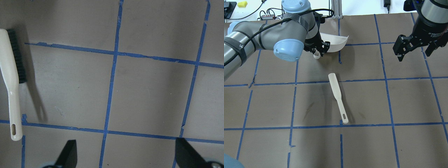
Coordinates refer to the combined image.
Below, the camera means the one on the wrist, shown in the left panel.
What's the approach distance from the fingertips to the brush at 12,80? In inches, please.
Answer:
~10.1 inches
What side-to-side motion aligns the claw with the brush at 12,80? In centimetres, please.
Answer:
left by 26.6 centimetres
